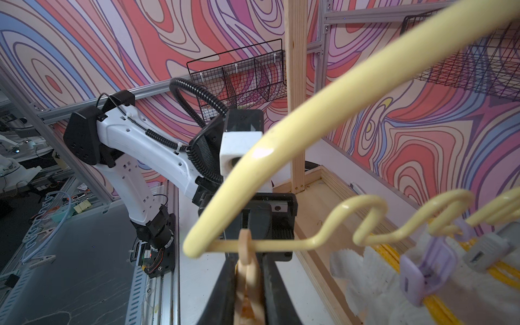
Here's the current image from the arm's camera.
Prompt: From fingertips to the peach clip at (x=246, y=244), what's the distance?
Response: 0.021 m

